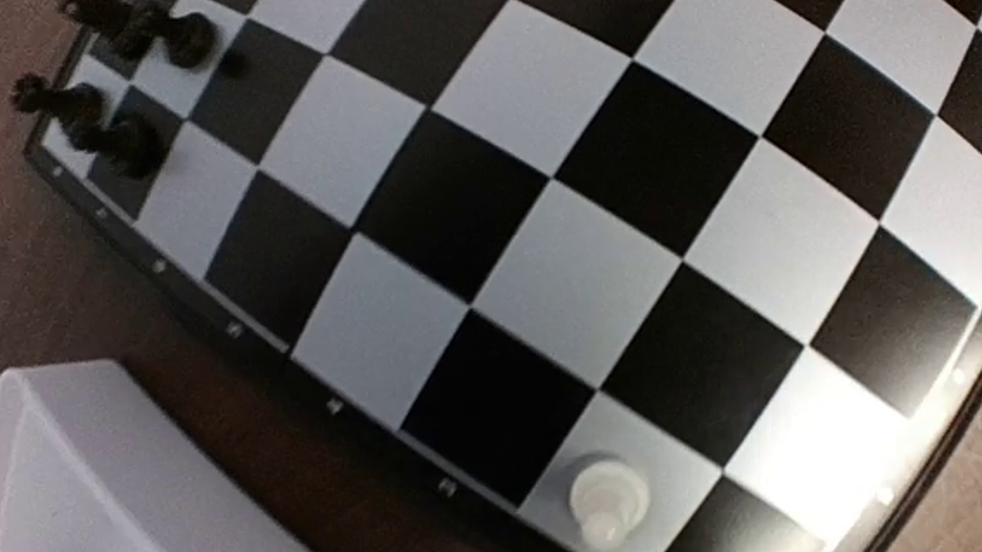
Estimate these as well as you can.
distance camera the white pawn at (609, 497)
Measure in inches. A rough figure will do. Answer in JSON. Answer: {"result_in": 5}
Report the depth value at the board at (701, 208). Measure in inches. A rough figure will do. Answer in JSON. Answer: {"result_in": 4}
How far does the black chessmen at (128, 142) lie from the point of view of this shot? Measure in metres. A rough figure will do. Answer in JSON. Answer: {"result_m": 0.12}
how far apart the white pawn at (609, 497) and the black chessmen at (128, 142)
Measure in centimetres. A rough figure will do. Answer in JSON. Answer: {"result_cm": 15}
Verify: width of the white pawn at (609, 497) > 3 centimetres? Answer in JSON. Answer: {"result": false}
